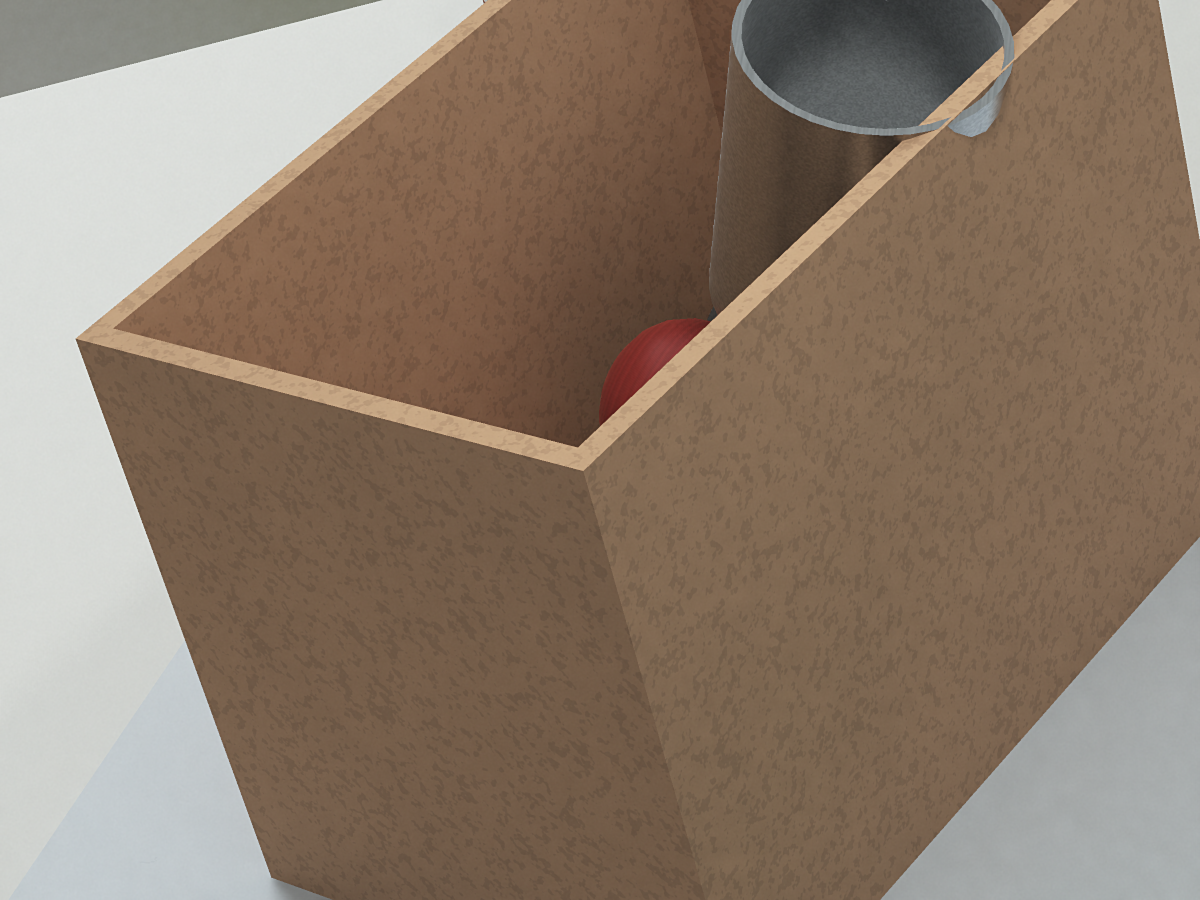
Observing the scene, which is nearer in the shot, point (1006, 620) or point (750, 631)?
point (750, 631)

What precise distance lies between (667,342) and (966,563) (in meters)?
0.134

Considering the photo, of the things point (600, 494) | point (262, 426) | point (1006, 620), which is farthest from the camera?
point (1006, 620)

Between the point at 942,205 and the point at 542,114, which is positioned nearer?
the point at 942,205

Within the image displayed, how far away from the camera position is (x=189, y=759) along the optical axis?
4.619 ft

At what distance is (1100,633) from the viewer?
1.340m

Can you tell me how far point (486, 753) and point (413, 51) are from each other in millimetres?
647

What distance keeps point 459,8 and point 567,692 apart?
712 millimetres

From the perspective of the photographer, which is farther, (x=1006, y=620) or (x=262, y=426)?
(x=1006, y=620)

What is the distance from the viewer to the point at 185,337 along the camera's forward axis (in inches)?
49.13

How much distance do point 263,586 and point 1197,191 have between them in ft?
1.593

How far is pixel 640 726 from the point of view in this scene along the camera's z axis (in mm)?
1157

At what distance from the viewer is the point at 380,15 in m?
1.838

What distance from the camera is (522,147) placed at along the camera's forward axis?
4.453ft

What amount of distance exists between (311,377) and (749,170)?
0.534 ft

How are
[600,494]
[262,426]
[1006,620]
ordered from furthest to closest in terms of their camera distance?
[1006,620], [262,426], [600,494]

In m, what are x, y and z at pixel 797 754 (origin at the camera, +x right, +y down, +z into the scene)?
(0.059, 0.092, 1.212)

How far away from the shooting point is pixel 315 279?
1.289 meters

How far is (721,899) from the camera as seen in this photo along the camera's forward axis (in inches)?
47.09

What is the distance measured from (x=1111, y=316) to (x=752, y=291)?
0.629 feet

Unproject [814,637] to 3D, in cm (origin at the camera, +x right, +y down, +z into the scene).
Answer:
(6.4, 5.6, 120.7)

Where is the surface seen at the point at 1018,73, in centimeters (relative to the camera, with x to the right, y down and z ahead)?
(12.8, -11.5, 123.3)

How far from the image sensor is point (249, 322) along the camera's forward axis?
1.269 m
